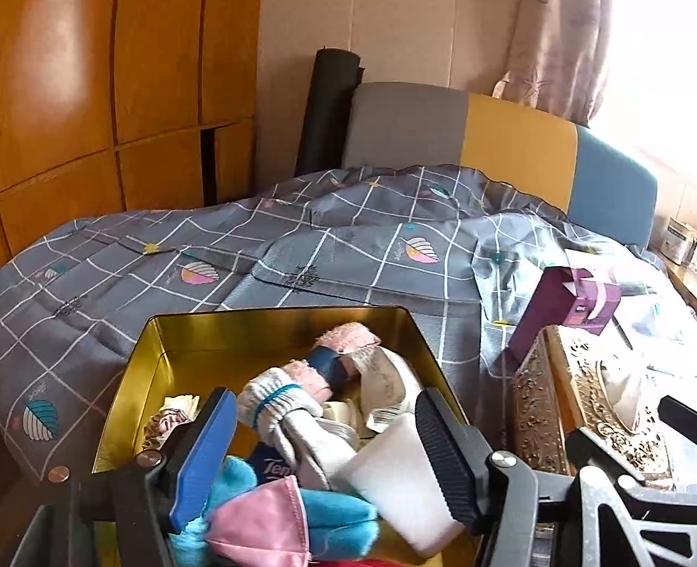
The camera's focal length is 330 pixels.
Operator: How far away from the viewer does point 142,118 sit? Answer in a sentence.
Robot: I'd estimate 75.2 centimetres.
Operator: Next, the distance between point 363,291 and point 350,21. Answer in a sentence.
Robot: I'd say 121.5 centimetres.
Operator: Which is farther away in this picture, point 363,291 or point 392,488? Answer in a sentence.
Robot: Point 363,291 is deeper.
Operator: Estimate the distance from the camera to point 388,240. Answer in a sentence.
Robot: I'd say 56.4 centimetres.
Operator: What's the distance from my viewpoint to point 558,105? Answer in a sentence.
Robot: Its depth is about 89.6 centimetres.
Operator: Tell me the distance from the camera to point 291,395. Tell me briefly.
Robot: 22.6 centimetres, roughly.
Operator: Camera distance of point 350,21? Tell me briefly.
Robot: Approximately 103.6 centimetres.
